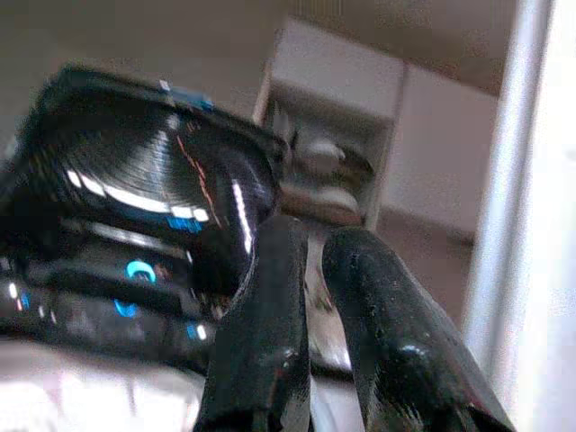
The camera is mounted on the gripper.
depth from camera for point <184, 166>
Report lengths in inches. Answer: 26.1 in
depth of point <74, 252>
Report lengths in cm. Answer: 62.2 cm
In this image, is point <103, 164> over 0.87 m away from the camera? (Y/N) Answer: N
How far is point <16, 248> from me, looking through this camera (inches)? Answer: 23.5 in
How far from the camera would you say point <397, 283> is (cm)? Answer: 6.7 cm
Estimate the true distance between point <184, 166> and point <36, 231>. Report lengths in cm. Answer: 26.5 cm
